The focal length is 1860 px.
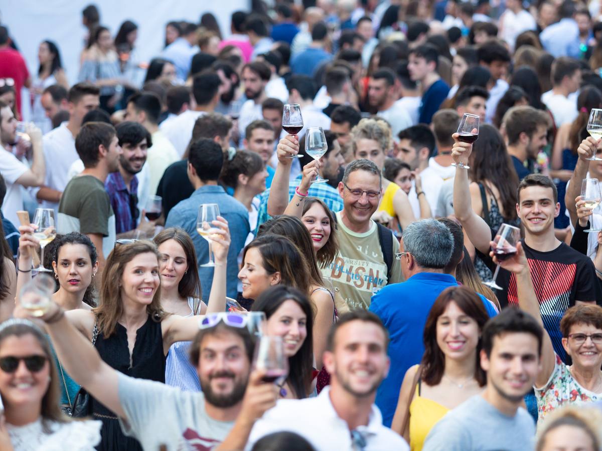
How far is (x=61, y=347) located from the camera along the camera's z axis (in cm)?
690

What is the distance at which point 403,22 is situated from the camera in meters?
30.7

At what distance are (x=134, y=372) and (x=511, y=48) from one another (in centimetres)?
2140

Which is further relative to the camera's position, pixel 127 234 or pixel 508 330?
pixel 127 234

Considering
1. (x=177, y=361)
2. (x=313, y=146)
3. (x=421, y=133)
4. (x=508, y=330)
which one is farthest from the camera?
(x=421, y=133)

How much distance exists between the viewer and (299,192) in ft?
35.4

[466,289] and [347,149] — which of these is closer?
[466,289]

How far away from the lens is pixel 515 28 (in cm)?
2918

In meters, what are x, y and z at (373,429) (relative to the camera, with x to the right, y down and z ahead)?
(0.26, 0.74, 6.70)

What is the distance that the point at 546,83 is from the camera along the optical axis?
71.3 feet

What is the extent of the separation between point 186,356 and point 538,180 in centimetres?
249

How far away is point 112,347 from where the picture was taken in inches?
343

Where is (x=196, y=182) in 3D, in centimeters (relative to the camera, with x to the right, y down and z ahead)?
(-72, -30, 1277)

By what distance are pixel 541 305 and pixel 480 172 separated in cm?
260

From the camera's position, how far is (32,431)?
6886mm

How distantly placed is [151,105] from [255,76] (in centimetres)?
308

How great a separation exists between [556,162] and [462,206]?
22.8 ft

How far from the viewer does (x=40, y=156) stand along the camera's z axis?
48.5ft

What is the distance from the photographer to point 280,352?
620cm

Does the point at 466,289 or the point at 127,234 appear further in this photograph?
the point at 127,234

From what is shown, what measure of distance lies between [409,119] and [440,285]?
9830mm

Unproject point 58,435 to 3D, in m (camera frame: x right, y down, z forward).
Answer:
(-0.91, 0.79, 6.95)

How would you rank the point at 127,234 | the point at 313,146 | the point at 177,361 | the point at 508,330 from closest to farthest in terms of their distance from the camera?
the point at 508,330 → the point at 177,361 → the point at 313,146 → the point at 127,234
